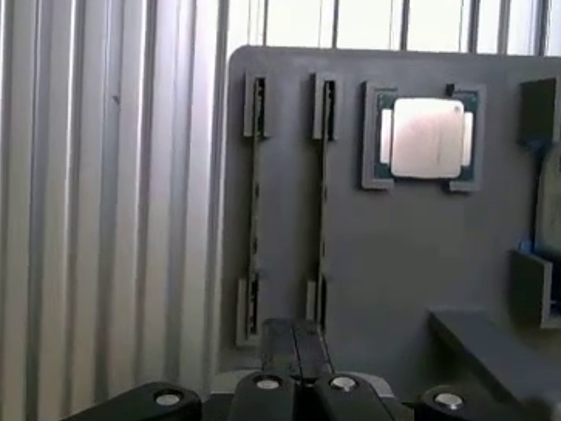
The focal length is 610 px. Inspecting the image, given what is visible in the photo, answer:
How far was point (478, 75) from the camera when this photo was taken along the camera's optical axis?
33.7cm

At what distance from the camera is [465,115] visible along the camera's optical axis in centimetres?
32.8

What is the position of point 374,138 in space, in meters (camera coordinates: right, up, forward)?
(0.050, 0.039, 0.328)

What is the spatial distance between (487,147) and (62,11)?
0.248 metres

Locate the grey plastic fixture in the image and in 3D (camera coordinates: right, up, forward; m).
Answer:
(365,265), at (0.047, -0.030, 0.346)

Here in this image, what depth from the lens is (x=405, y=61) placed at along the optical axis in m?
0.334

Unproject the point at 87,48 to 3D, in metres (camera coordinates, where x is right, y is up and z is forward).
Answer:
(-0.108, 0.090, 0.328)

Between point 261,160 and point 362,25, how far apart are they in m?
0.094

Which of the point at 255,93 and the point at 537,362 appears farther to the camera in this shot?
the point at 255,93

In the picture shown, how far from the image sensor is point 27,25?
1.066ft

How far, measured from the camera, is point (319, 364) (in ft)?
0.421

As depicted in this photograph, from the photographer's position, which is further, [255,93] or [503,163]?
[503,163]

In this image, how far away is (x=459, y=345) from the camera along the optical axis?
1.007 feet

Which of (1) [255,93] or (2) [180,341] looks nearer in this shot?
(1) [255,93]

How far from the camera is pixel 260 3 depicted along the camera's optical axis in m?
0.335

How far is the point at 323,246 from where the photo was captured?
33.3 cm

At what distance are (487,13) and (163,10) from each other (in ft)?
0.598

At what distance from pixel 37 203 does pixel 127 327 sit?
3.44 inches
